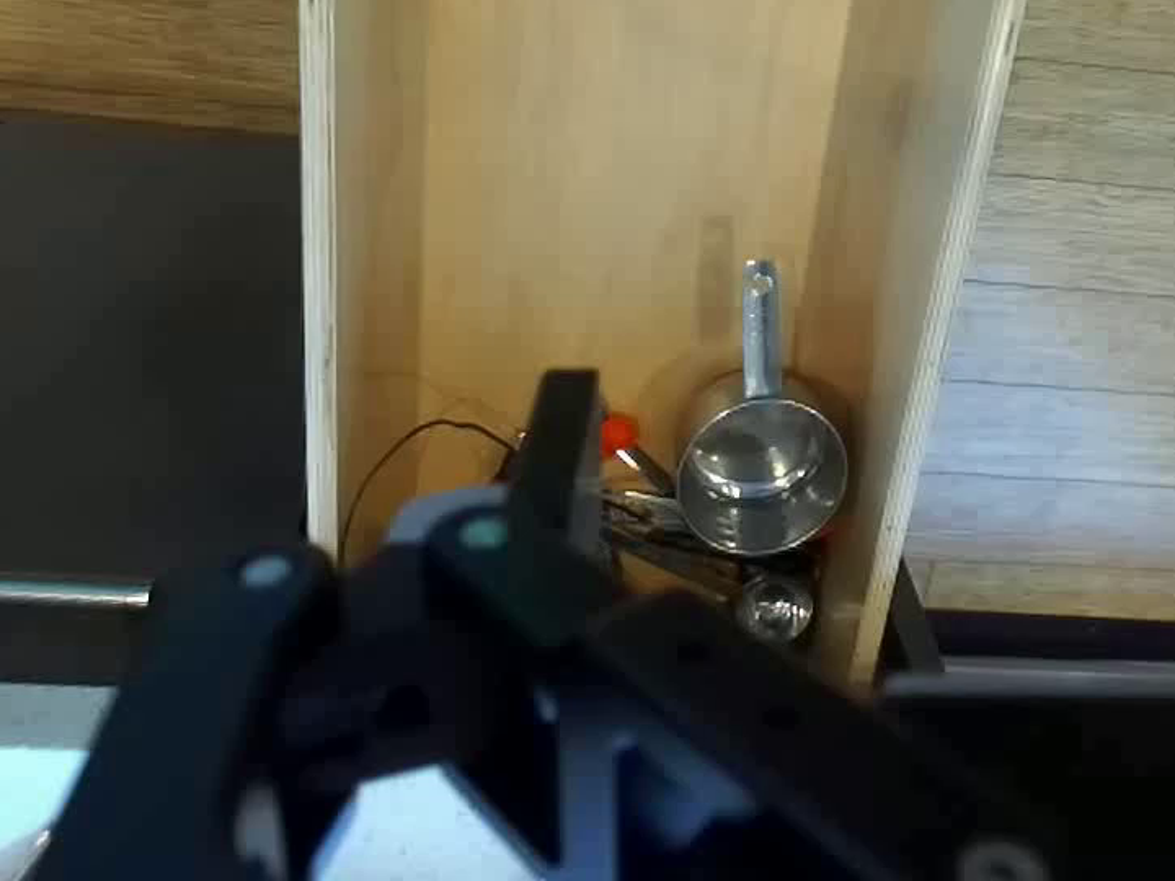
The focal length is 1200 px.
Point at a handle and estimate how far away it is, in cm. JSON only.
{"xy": [759, 274], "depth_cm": 53.1}
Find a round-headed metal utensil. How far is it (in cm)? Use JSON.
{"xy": [766, 459], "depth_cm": 57.7}
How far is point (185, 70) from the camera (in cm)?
131.3
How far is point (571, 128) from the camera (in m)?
0.55
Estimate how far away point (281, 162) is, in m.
1.22
